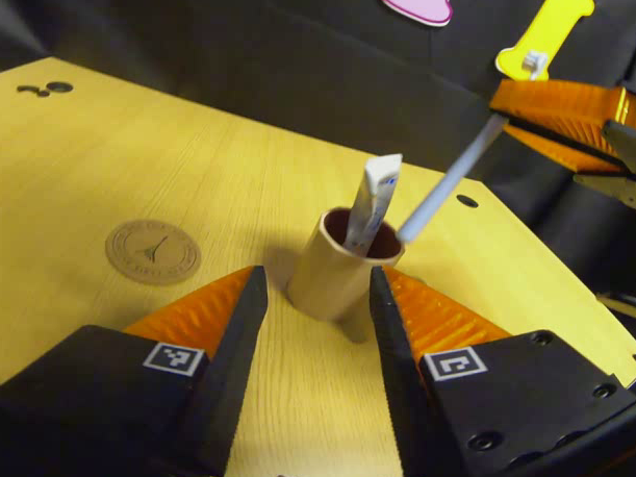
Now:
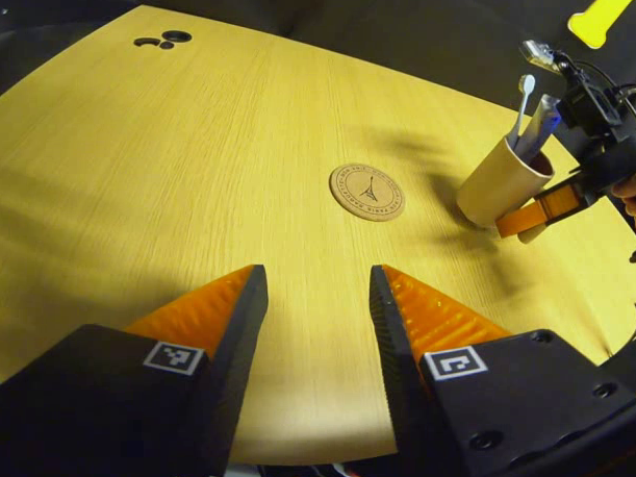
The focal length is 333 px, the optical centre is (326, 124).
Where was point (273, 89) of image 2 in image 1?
[110, 137]
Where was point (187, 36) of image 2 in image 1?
[70, 87]
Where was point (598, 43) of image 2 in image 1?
[538, 81]
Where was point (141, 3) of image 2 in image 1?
[48, 55]
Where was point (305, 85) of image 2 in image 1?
[149, 137]
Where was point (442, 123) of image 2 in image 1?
[314, 184]
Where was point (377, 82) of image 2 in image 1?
[248, 139]
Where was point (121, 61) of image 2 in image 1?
out of view
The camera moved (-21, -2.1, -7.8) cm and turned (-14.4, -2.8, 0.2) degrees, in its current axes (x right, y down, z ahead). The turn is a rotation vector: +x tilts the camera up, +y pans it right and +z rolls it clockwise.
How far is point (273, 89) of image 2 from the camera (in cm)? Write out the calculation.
In image 1: (110, 137)
Lens distortion: too large to triangulate
Estimated depth ≈ 49.2 cm
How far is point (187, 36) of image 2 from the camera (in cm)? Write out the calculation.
In image 1: (70, 87)
Lens distortion: too large to triangulate
Estimated depth ≈ 54.3 cm
